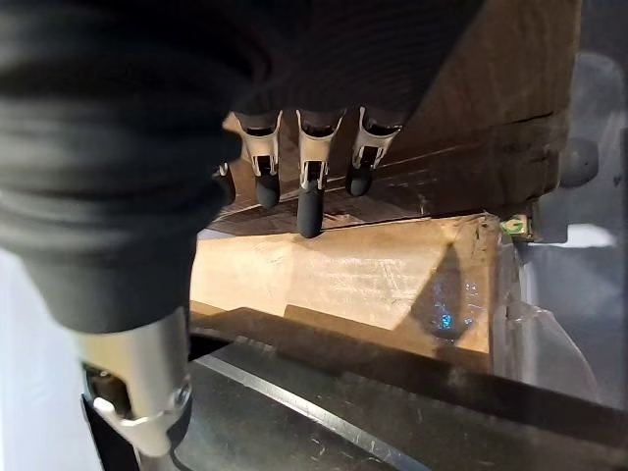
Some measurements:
Input: What's the range from the camera to the surface at (x=305, y=230)? Use inches. Number only.
Output: 7.0
Input: Depth-wise, the surface at (x=35, y=261) or the surface at (x=289, y=98): which comes first?
Output: surface at (x=35, y=261)
Input: I'd like the distance from the camera to the surface at (x=399, y=78). Use inches. Number only.
Output: 3.0
Input: How much farther away does the surface at (x=98, y=367) sit than the surface at (x=159, y=44)? Use inches. Number only.
Output: 0.9
Input: Find out if the surface at (x=290, y=51) is farther than 1 in from the camera
Write 1 for yes and 0 for no.
Output: 1
